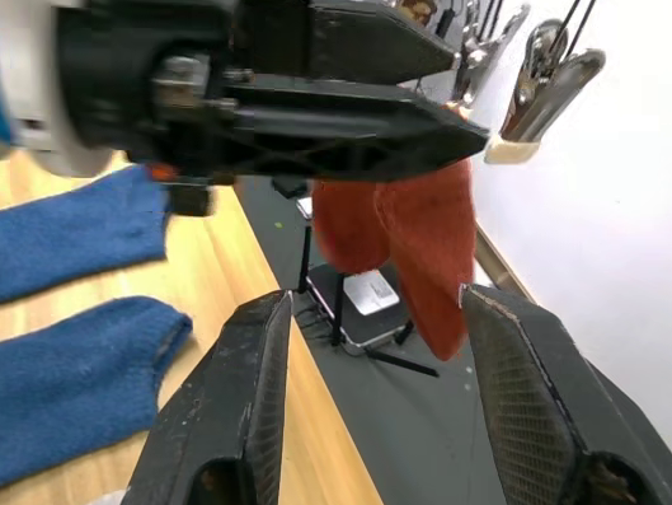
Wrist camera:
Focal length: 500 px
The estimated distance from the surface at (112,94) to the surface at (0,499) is 23 cm.
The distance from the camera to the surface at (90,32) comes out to 11 cm.
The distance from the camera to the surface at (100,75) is 11 cm.
